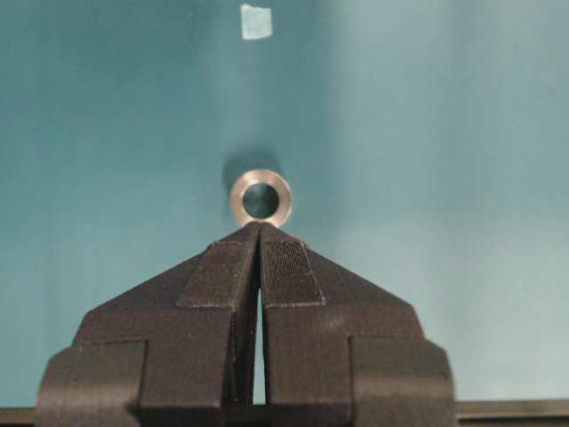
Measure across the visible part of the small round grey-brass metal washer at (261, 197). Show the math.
Physical size ≈ 2.4 cm
Edges: (230, 197), (292, 197)
Apparent size = 292 − 230 = 62 px
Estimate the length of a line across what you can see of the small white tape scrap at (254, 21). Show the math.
Physical size ≈ 1.2 cm
Edges: (242, 21), (271, 21)
Apparent size = 271 − 242 = 29 px
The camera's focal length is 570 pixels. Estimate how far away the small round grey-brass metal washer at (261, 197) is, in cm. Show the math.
Depth = focal length × physical size / apparent size = 570 × 2.4 / 62 = 22.1 cm
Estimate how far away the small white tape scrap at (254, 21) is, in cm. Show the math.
Depth = focal length × physical size / apparent size = 570 × 1.2 / 29 = 23.6 cm
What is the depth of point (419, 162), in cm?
23.0
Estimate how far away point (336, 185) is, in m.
0.231
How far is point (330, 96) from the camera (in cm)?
22.7
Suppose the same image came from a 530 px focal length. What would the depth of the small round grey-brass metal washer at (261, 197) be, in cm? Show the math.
Depth = focal length × physical size / apparent size = 530 × 2.4 / 62 = 20.5 cm
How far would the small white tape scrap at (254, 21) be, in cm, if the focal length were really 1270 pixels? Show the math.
Depth = focal length × physical size / apparent size = 1270 × 1.2 / 29 = 52.6 cm
